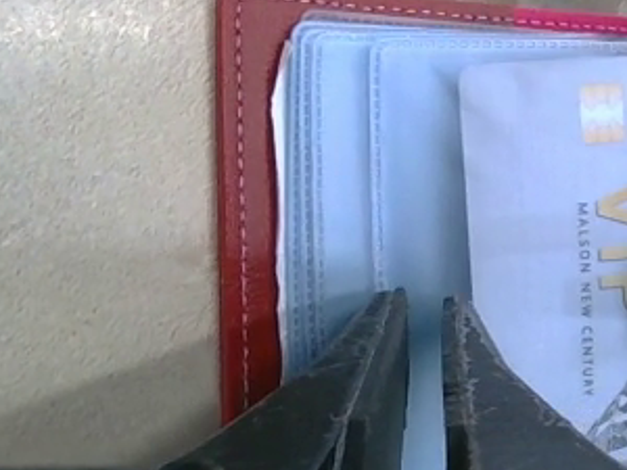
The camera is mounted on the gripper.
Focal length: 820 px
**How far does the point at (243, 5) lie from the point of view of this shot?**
14.1cm.

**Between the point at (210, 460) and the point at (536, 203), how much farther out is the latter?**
6.6cm.

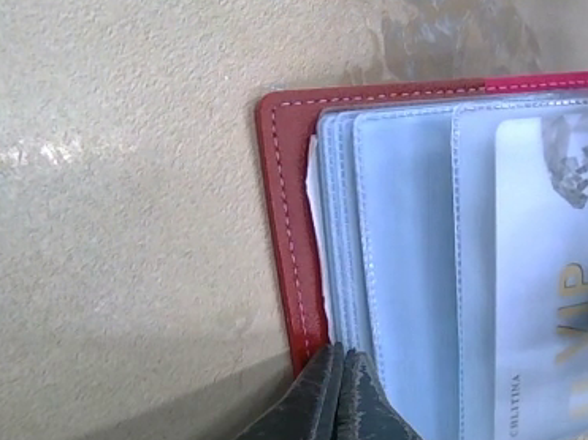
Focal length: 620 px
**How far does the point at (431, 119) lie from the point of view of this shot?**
13.8cm.

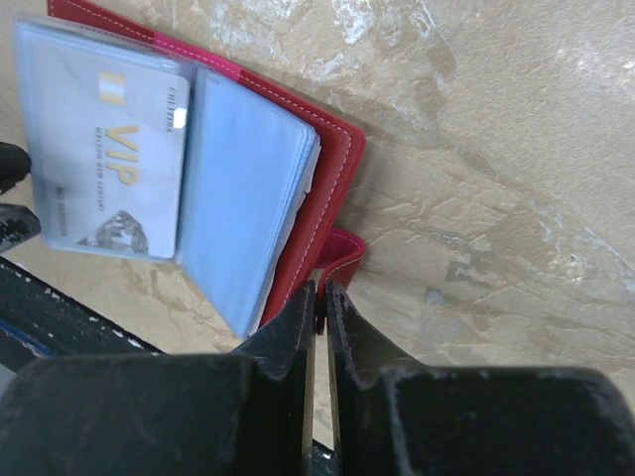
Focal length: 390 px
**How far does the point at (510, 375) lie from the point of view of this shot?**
3.3cm.

